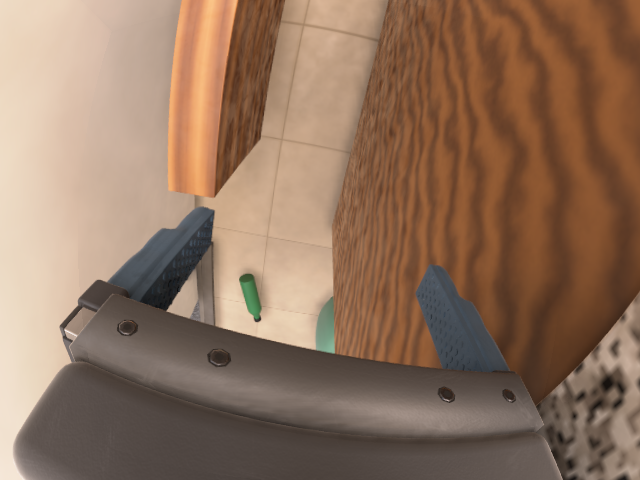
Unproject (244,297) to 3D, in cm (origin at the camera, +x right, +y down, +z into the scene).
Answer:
(-27.8, 21.2, 109.9)

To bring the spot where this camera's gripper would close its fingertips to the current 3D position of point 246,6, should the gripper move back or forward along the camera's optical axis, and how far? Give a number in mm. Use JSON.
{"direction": "forward", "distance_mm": 139}

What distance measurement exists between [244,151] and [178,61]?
9.18 inches

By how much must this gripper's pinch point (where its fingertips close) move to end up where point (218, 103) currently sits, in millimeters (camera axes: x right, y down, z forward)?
(-119, -167, 171)

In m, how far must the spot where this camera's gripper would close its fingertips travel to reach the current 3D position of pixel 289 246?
0.884

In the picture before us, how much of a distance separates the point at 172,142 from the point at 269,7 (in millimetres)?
278

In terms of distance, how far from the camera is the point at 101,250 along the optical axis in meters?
0.433

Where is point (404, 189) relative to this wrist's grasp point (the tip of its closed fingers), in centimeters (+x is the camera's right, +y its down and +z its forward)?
(9.9, -6.7, 19.8)

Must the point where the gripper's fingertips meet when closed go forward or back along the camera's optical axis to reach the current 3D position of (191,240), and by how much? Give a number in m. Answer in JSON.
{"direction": "back", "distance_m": 0.036}

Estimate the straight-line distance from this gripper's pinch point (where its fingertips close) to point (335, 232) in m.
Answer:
0.724

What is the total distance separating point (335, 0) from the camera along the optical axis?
0.624 meters

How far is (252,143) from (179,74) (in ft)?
0.904

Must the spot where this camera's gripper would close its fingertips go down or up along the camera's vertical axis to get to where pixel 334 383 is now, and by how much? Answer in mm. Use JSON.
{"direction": "down", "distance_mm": 22}

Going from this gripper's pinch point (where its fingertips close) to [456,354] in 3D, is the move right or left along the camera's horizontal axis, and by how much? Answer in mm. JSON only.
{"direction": "right", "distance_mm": 53}

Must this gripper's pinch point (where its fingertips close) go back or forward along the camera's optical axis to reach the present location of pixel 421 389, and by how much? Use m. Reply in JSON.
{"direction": "back", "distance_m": 0.092}

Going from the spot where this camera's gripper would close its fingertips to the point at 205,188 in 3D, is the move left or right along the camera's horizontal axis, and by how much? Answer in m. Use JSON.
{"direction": "left", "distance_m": 0.151}

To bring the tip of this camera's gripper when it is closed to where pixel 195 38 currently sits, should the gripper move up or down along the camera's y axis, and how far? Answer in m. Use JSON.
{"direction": "up", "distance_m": 0.237}

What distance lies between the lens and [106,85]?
1.119 feet

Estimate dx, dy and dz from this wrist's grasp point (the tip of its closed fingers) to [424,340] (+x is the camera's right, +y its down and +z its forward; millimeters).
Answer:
(84, 74, 79)

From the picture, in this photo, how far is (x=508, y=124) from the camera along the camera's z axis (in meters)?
0.161
